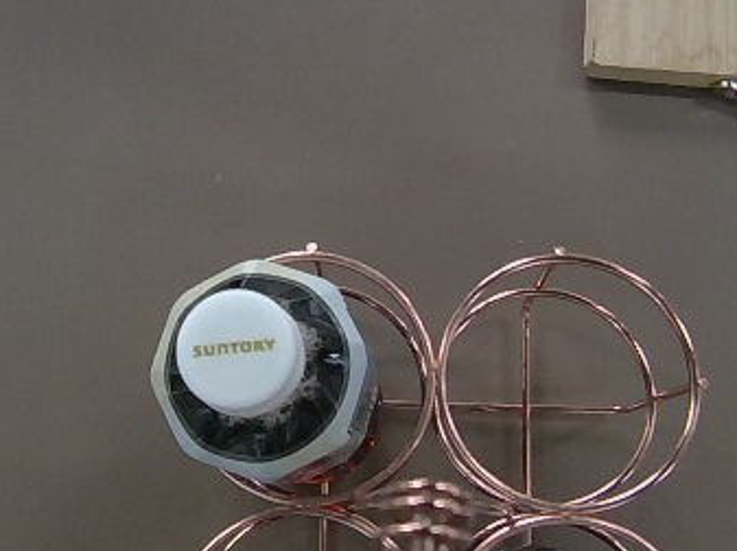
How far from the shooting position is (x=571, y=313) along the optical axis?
0.470m

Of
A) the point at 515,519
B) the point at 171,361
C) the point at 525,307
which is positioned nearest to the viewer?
the point at 171,361

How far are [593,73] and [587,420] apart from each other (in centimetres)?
16.4

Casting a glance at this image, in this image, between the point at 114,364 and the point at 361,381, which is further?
the point at 114,364

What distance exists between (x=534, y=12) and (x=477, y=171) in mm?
86

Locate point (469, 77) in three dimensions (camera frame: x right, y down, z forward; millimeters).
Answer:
(48, -95, 492)

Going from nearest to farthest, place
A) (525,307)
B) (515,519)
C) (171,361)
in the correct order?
(171,361)
(515,519)
(525,307)

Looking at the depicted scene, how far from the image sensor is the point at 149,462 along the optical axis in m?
0.448

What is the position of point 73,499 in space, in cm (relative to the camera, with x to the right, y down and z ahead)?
(-13.1, 9.9, 44.4)

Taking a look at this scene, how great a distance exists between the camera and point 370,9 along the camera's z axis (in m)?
0.497

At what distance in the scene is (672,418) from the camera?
46.2cm

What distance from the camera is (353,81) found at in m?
0.489

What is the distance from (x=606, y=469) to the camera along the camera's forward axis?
0.456 m

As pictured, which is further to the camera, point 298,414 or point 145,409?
point 145,409

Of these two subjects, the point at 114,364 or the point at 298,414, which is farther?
the point at 114,364

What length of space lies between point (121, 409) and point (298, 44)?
7.60 inches

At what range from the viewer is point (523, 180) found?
0.482 meters

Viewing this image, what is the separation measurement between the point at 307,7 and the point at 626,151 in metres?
0.168

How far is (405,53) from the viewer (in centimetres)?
49.3

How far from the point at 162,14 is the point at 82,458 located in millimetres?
216

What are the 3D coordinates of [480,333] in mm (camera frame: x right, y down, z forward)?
(51, 26, 467)

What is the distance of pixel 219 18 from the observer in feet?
1.619

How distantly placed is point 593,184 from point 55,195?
0.253 metres
